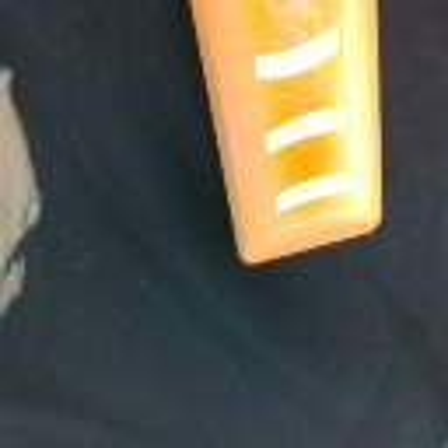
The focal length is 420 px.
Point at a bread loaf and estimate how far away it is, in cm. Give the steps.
Location: (292, 117)
Edge pixels: (214, 133), (378, 125)
Span in the image = sqrt((378 - 214)^2 + (133 - 125)^2) = 164 px
Real span ≈ 4.5 cm
Depth = focal length * real span / span in the image = 420 * 4.5 / 164 = 11.5 cm
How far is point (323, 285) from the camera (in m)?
0.158
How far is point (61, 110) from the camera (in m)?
0.142
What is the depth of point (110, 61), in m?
0.135
